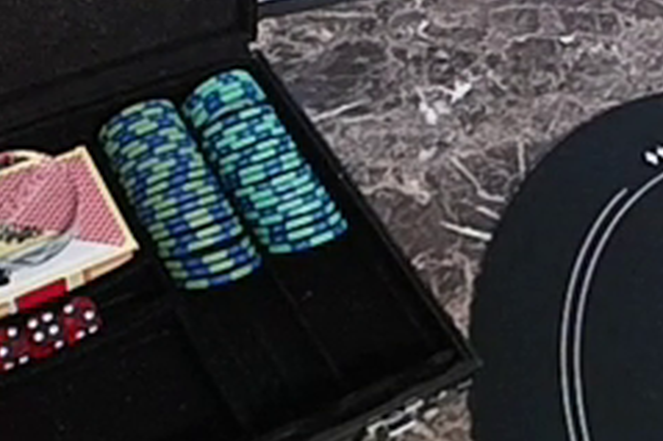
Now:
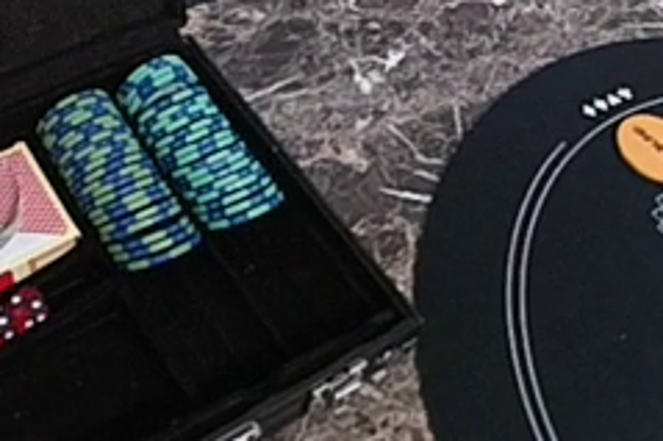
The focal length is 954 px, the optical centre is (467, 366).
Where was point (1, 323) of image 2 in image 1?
[51, 331]
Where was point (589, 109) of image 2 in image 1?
[651, 156]
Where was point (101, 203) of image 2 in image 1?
[162, 217]
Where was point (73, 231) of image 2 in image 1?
[131, 243]
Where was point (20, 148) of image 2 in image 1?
[81, 153]
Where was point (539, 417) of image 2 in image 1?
out of view
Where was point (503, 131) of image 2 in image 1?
[566, 172]
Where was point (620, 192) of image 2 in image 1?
out of view
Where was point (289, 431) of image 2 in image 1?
out of view
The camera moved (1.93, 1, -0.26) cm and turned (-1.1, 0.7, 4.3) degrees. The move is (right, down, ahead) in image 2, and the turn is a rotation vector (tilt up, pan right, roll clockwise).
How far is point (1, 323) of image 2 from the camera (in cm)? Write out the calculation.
Same point in image 1: (51, 331)
Lens distortion: too large to triangulate
Depth by eye ≈ 36.8 cm
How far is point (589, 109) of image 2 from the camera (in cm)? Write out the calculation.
Same point in image 1: (651, 156)
Lens distortion: too large to triangulate
Depth by eye ≈ 53.9 cm
